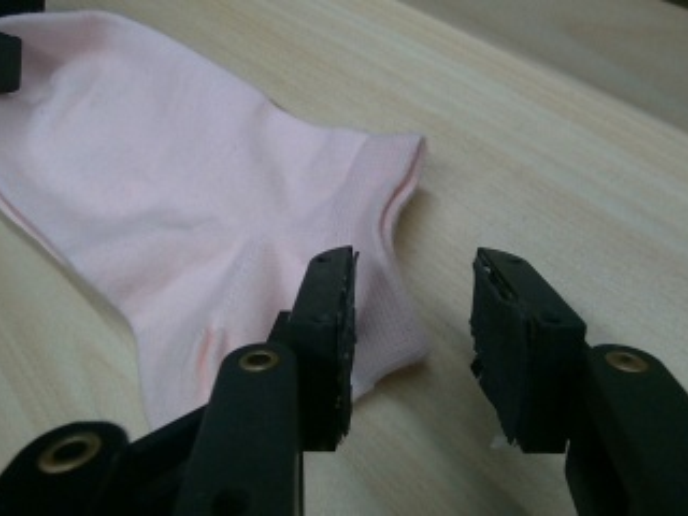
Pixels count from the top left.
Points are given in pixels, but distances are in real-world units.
Question: What is the distance between the point at 314,74 and the point at 164,390, measured point to point?
Answer: Roughly 11.5 centimetres

Question: From the camera's point of view, which is nearer: the point at 164,390 or the point at 366,56?
Answer: The point at 164,390

Question: What's the straight distance from the point at 41,263 over to the point at 476,405?
Answer: Roughly 14.4 centimetres

Question: Can you tell me whether the point at 476,405 or the point at 314,74 is closer to the camera?
Answer: The point at 476,405

